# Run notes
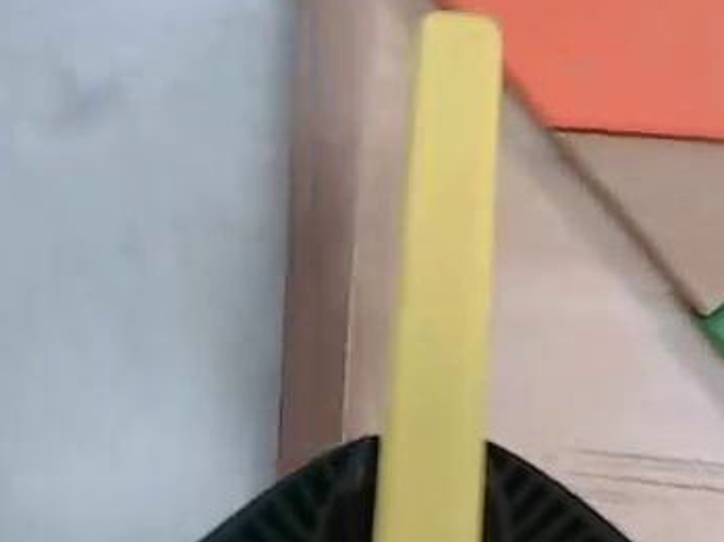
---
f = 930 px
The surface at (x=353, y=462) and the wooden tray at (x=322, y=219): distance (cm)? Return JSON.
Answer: {"answer_cm": 4.2}
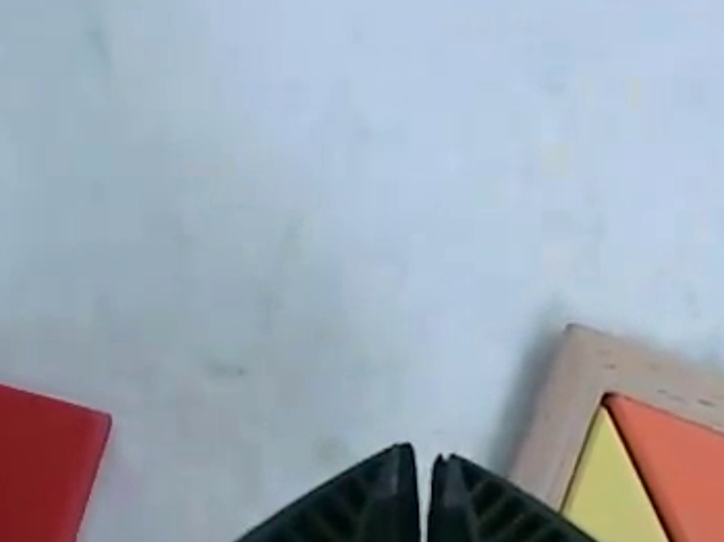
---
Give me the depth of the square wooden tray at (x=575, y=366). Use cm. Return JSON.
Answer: {"answer_cm": 17.0}
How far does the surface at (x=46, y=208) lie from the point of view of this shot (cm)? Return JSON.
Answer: {"answer_cm": 19.8}
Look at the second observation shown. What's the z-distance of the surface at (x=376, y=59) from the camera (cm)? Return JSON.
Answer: {"answer_cm": 19.4}
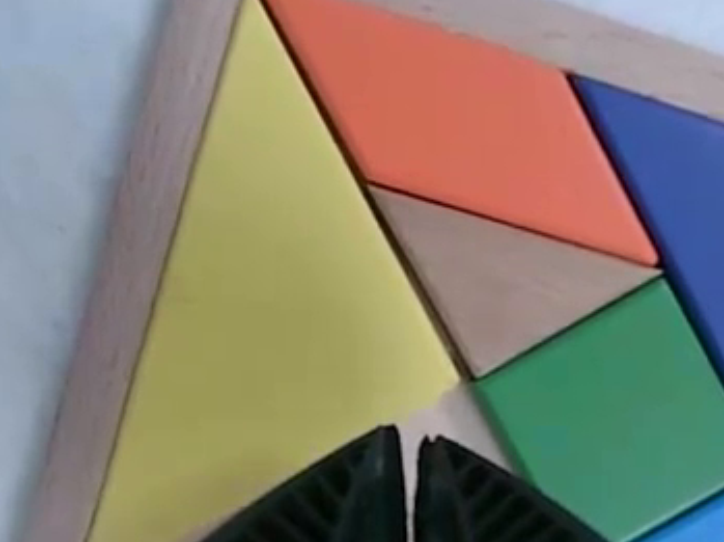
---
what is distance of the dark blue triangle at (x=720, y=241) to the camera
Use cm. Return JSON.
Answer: {"answer_cm": 15.0}
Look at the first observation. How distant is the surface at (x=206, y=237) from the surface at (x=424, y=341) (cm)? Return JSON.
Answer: {"answer_cm": 6.0}
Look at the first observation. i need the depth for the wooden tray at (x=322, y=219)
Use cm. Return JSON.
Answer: {"answer_cm": 14.6}
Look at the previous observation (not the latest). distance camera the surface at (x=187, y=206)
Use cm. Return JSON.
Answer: {"answer_cm": 19.5}
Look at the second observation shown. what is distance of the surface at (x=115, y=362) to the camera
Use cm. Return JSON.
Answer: {"answer_cm": 18.9}
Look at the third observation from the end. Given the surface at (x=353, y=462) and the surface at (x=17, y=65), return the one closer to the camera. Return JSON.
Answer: {"answer": "surface at (x=353, y=462)"}
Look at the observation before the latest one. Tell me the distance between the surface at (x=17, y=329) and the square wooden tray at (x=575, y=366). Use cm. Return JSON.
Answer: {"answer_cm": 10.9}
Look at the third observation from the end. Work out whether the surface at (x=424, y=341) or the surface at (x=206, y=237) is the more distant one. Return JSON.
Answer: {"answer": "surface at (x=206, y=237)"}
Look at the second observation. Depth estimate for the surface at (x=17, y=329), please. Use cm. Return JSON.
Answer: {"answer_cm": 19.2}
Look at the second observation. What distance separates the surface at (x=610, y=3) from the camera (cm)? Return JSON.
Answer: {"answer_cm": 19.0}
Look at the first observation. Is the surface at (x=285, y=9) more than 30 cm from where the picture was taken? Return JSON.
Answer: {"answer": false}
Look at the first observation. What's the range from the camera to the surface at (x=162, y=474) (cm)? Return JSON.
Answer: {"answer_cm": 16.3}
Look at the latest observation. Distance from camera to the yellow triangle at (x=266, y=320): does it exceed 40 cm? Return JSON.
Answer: {"answer": false}
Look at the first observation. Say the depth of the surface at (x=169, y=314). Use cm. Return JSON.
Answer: {"answer_cm": 15.8}
